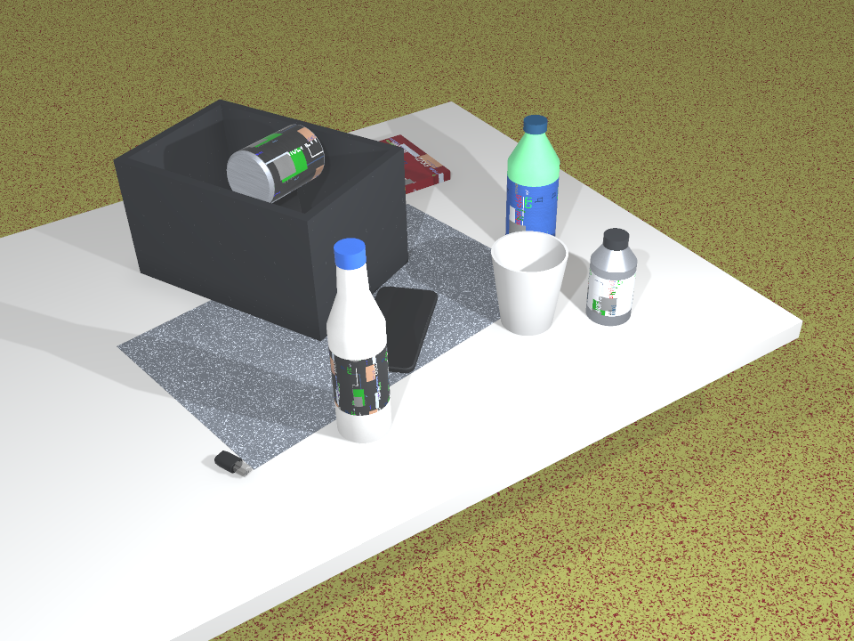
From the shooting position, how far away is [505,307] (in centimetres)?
118.9

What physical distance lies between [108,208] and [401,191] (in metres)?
0.48

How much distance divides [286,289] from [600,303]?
0.38 m

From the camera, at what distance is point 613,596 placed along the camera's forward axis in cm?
173.8

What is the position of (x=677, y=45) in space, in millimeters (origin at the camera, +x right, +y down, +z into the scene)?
(933, -1022, 3697)

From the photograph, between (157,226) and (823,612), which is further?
(823,612)

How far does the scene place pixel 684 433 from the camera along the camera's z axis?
2.06 meters

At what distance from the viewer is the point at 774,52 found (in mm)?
3621

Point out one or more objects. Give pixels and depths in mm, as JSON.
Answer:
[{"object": "cup", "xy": [526, 289], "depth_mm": 1151}]

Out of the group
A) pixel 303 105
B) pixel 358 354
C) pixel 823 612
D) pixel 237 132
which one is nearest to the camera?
pixel 358 354

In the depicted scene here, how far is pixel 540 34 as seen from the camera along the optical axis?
382.1 cm

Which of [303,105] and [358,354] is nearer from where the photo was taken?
[358,354]

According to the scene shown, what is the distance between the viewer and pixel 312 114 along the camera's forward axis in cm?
330.7

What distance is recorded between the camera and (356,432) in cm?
105.5

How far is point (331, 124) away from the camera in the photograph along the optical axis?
3246mm

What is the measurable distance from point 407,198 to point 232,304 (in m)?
0.35

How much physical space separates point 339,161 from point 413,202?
200 millimetres

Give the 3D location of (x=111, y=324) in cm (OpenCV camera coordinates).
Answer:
(-39.5, 0.5, 124.4)
